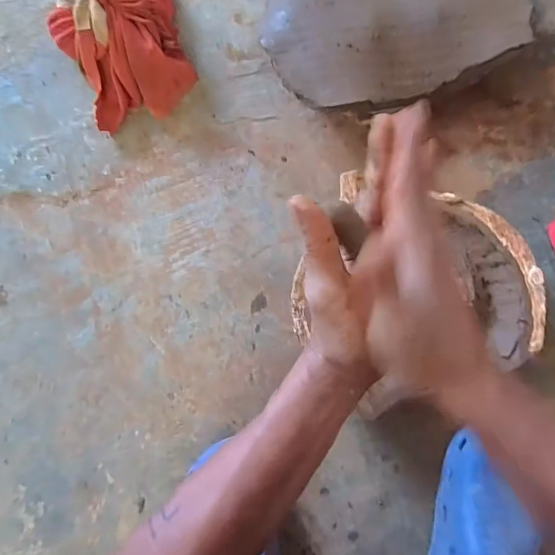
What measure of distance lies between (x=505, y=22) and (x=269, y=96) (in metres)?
0.32

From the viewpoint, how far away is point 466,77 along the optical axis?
50.6 centimetres

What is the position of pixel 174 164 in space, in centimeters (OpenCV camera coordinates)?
(-14.7, -16.4, 57.6)

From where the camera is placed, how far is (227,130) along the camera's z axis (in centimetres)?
57.1

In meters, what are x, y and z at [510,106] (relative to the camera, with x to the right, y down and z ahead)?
(0.329, -0.243, 0.554)

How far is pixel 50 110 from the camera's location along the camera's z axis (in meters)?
0.58

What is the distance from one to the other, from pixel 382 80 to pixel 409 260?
356mm

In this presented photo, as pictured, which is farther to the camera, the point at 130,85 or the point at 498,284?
the point at 130,85

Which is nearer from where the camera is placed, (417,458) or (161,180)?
(417,458)

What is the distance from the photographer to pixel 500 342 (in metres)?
0.47

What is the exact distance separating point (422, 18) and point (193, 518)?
57.6 cm

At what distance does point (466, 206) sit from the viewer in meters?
0.48

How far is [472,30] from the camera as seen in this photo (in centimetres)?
48.7

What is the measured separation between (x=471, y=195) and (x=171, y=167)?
420 millimetres

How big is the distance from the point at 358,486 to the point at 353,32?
563 millimetres

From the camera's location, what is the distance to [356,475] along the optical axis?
0.52 meters

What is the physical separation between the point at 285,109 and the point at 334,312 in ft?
1.35

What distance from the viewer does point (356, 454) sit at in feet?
1.72

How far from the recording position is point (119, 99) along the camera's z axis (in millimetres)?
551

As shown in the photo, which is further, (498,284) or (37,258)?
(37,258)

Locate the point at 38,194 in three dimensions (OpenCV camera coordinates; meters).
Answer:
(-0.339, -0.119, 0.577)
